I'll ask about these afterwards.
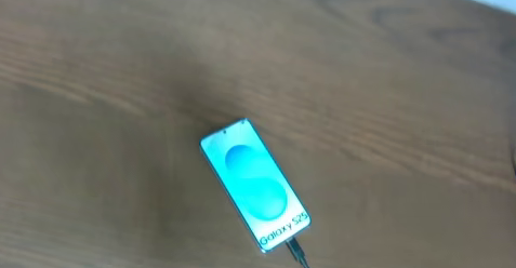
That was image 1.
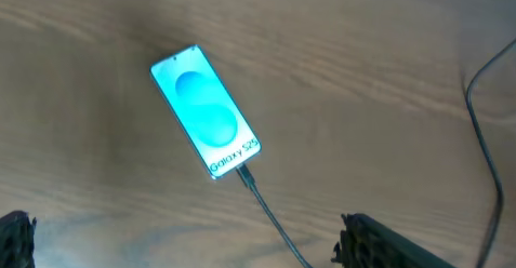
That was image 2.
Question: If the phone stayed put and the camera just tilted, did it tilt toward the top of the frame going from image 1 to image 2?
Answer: no

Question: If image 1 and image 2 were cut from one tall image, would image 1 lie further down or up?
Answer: up

